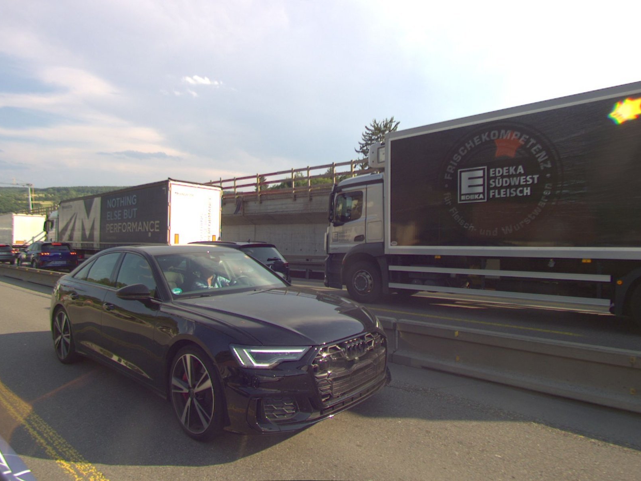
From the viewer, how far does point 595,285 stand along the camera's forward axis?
809 centimetres

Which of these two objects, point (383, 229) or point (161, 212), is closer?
point (383, 229)

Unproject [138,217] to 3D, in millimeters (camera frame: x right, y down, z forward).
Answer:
(-8156, -992, 17540)

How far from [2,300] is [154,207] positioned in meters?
7.22

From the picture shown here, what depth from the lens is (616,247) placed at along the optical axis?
639 cm

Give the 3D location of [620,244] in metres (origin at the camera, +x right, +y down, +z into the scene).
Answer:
(4.62, 0.05, 6.33)

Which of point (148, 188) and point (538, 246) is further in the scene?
point (148, 188)

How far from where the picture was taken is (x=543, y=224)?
7064 millimetres

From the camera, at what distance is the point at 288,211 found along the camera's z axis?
21.5 m

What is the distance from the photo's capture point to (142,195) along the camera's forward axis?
57.1ft

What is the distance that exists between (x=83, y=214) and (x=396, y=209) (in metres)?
19.7

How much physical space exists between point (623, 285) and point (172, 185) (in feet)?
46.6

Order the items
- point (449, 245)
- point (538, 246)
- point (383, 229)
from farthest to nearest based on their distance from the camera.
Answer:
point (383, 229), point (449, 245), point (538, 246)

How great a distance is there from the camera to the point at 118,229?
18.8 m

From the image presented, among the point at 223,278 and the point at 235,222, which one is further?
the point at 235,222

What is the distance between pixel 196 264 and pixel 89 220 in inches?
756

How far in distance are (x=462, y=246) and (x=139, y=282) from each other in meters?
5.83

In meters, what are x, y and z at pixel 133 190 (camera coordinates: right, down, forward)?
(-8.72, -2.23, 18.29)

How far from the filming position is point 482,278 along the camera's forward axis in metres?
8.23

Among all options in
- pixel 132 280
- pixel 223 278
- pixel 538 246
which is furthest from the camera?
pixel 538 246

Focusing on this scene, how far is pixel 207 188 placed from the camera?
1715 centimetres

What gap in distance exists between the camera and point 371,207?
934 centimetres

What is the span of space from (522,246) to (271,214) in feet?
54.3
